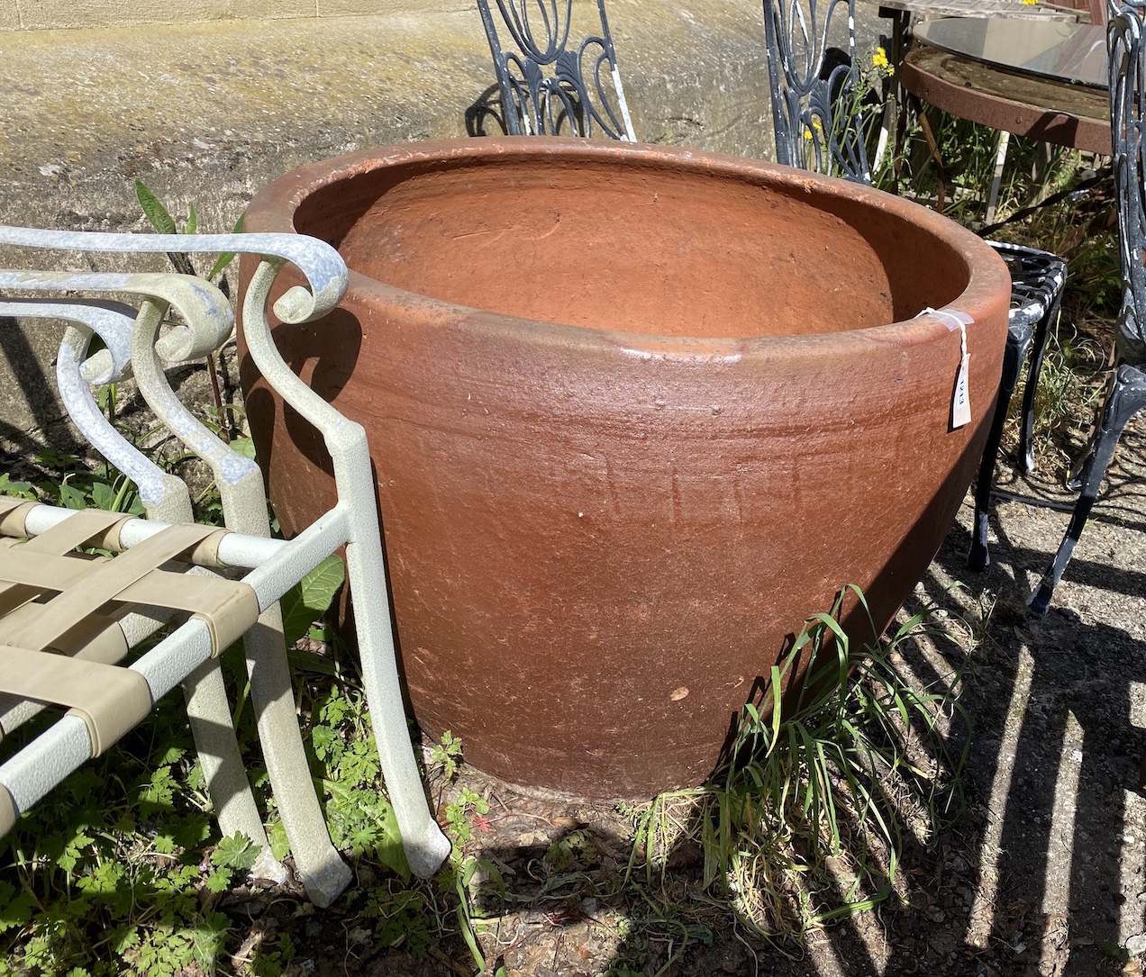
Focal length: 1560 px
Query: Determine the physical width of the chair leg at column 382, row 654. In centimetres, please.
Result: Roughly 3.8cm.
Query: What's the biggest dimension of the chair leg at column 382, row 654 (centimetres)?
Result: Roughly 49.5cm.
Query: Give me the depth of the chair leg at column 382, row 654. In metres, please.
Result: Roughly 1.685m.
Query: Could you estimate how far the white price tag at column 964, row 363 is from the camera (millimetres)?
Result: Roughly 1638mm.
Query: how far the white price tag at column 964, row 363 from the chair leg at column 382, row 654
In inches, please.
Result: Roughly 27.3in.
